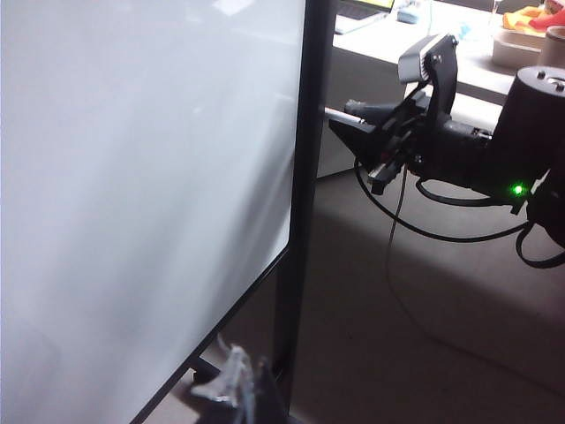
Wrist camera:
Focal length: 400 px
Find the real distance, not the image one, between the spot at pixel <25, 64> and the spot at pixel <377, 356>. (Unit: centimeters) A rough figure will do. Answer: roughly 116 cm
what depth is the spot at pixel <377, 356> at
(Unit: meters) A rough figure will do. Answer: roughly 1.16 m
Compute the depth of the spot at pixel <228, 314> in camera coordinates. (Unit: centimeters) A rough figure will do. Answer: roughly 45 cm
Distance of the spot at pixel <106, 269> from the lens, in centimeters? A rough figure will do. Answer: roughly 25 cm
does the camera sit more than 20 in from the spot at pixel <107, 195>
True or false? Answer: false
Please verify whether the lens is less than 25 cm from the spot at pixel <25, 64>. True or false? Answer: true
